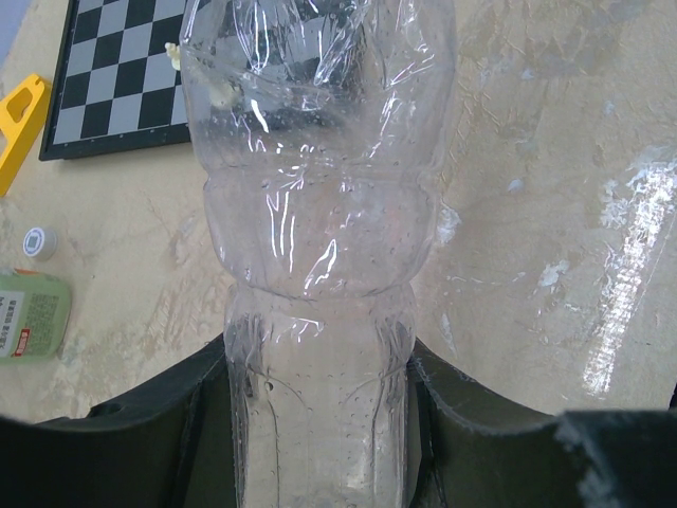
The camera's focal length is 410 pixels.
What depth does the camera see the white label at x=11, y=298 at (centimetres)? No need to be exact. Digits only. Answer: 32
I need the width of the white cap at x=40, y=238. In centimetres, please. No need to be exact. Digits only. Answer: 3
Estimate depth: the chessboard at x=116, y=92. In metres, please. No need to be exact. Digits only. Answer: 0.37
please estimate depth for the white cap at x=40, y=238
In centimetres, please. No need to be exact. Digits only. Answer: 39
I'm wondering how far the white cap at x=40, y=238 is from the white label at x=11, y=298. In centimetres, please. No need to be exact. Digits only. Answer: 8
